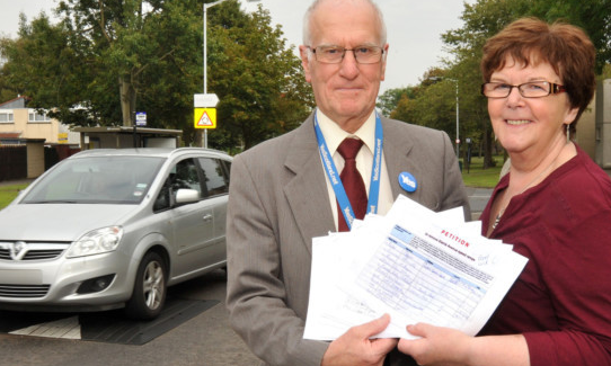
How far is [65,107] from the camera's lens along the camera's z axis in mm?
32877

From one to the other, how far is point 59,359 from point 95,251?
3.65ft

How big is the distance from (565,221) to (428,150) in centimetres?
59

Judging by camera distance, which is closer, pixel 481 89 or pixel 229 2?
pixel 481 89

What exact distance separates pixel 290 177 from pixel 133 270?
4.96m

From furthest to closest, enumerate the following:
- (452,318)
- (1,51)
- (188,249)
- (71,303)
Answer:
(1,51), (188,249), (71,303), (452,318)

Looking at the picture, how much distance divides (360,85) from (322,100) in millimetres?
135

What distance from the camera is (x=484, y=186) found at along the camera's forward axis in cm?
2921

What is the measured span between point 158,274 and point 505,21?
4054 cm

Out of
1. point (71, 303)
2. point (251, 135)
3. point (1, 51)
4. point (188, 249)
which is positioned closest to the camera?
point (71, 303)

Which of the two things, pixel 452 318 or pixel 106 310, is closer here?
pixel 452 318

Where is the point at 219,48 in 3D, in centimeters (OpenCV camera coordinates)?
(-441, -686, 3204)

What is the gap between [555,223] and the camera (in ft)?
5.51

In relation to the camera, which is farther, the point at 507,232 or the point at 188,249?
the point at 188,249

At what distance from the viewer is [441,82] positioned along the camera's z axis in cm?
5911

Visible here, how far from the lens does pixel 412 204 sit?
171 cm

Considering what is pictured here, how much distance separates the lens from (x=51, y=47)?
3011 centimetres

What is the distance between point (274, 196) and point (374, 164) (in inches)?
13.6

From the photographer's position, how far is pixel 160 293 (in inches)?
280

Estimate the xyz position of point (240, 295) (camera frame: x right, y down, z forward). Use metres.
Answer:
(-0.20, 0.34, 1.91)

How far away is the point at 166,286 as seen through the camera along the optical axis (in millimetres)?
7244

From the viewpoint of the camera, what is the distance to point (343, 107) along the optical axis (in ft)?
6.82

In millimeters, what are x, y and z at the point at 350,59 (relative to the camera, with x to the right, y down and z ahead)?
(147, -409, 2069)
